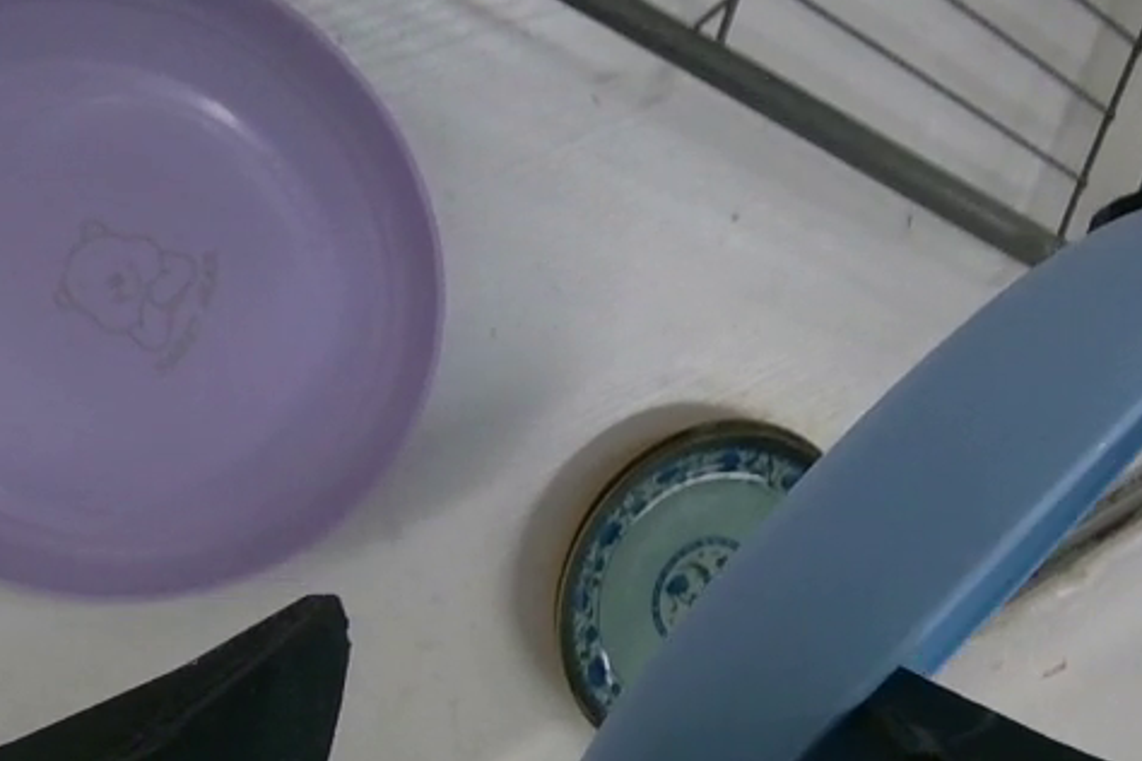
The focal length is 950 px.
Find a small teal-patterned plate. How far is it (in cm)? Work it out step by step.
Position in the image: (675, 514)
Edges: (562, 655), (752, 422)
Size in the image = √((752 - 562)² + (655 - 422)²) = 301 px
True size ≈ 12.5 cm
Depth = focal length × true size / size in the image = 950 × 12.5 / 301 = 39.5 cm
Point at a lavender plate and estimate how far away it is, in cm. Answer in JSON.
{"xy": [124, 266], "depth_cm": 29.8}
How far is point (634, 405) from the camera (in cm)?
38.5
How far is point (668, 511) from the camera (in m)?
0.393
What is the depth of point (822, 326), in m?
0.408
